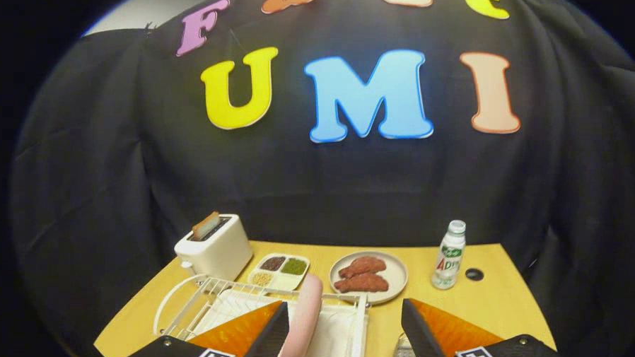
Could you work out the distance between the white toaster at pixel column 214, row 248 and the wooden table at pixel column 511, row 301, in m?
0.756
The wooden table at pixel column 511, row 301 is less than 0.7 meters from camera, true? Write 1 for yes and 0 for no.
1
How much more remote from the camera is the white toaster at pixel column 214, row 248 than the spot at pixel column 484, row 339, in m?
0.471
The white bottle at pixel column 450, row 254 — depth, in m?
0.401
